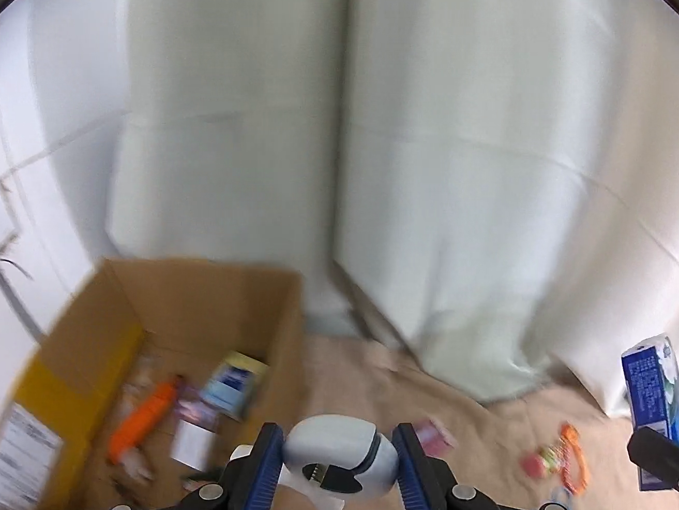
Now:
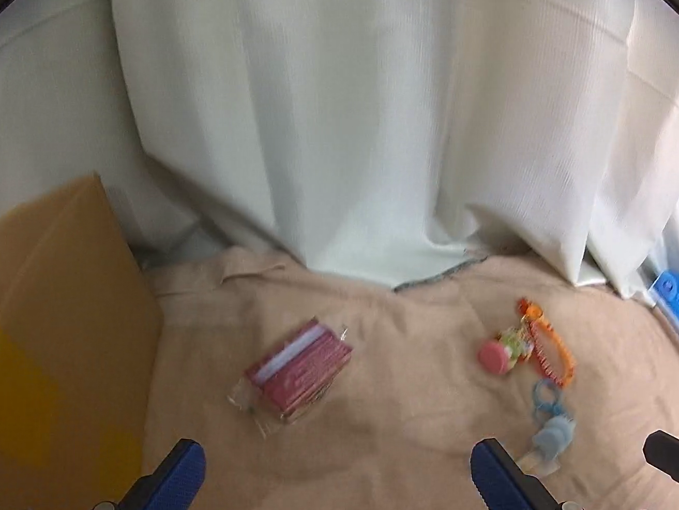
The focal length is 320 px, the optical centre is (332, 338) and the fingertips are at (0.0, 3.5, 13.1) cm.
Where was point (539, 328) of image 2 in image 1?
[570, 447]
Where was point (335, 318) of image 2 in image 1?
[438, 415]
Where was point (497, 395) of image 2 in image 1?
[530, 493]
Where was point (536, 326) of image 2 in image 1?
[568, 445]
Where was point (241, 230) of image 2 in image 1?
[384, 331]
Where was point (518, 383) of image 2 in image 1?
[546, 487]
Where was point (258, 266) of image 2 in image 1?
[394, 364]
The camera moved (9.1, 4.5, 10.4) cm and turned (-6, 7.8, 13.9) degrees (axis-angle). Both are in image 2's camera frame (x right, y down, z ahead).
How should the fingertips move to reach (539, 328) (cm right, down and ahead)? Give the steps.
Match in image 1: (570, 447)
Lens distortion: too large to triangulate
Estimated depth ~ 27.3 cm
Right of the camera ~ 20.8 cm
Down from the camera ~ -1.0 cm
From the fingertips = (right, down, depth) - fingertips = (20.8, -1.0, 27.3) - (0.0, 3.5, 13.1) = (20.8, -4.5, 14.2) cm
Would closing now pinch that exact spot? no
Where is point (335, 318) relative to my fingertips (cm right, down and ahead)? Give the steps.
Match in image 1: (438, 415)
Lens distortion: too large to triangulate
Estimated depth ~ 29.7 cm
Right of the camera = (x - centre x) * depth / focal length = (335 - 332) * 29.7 / 320 = 0.3 cm
Down from the camera = (y - centre y) * depth / focal length = (318 - 338) * 29.7 / 320 = -1.9 cm
From the fingertips = (right, down, depth) - fingertips = (0.3, -1.9, 29.7) - (0.0, 3.5, 13.1) = (0.3, -5.4, 16.6) cm
Would closing now pinch that exact spot? no
